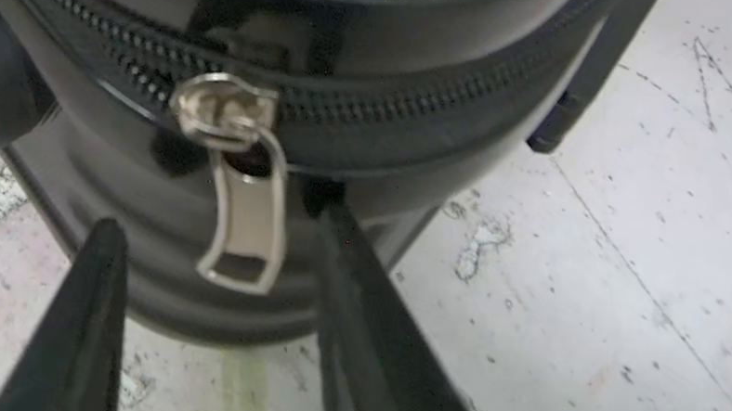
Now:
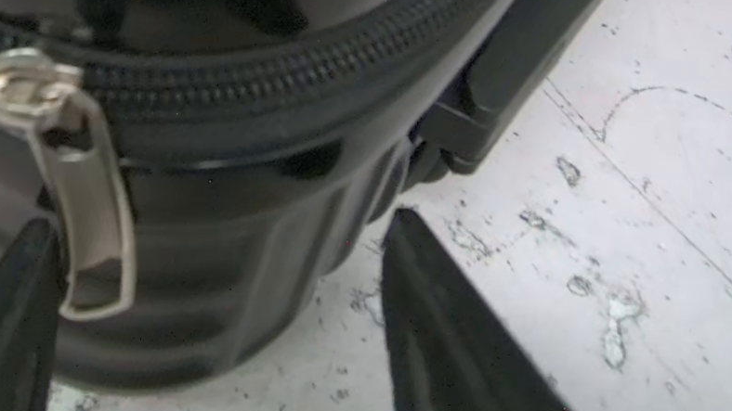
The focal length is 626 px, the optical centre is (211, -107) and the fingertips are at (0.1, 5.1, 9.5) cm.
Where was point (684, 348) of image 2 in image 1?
[534, 276]
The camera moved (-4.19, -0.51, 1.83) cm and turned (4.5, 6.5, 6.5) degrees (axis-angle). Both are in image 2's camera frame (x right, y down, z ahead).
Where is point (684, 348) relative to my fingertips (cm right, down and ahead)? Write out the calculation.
In image 1: (534, 276)
Lens distortion: small
With the camera's turn undone = (534, 276) rotated by (-4.5, -6.5, -6.5) degrees = (505, 287)
Parallax in x = 505 - 684 = -179 px
Pixels from centre = 505 - 211 = 294 px
Depth = (focal length × move right - pixels from centre × move ahead) / parallax = (626 × (-4.19) - 294 × 1.83) / (-179) = (-2622.94 - 538.02) / (-179) = -3160.96 / (-179) = 17.7 cm
Right of the camera ≈ 13.4 cm
Down from the camera ≈ 12.1 cm
From the fingertips = (right, down, depth) - fingertips = (13.4, 12.1, 17.7) - (0.1, 5.1, 9.5) = (13.3, 7.0, 8.2) cm
Between the fingers? no
